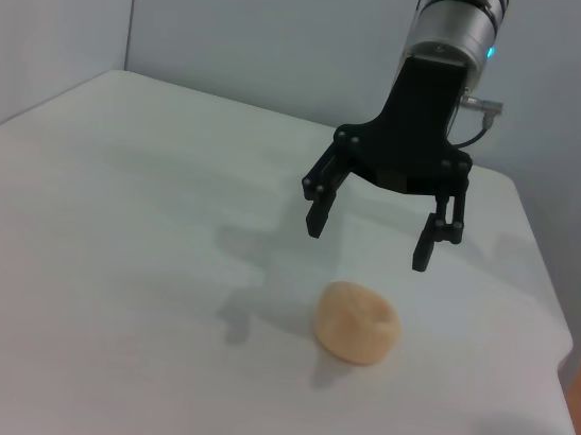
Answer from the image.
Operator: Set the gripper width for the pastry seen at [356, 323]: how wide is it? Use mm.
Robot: 62 millimetres.
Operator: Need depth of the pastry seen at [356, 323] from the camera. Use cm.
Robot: 45.2 centimetres.
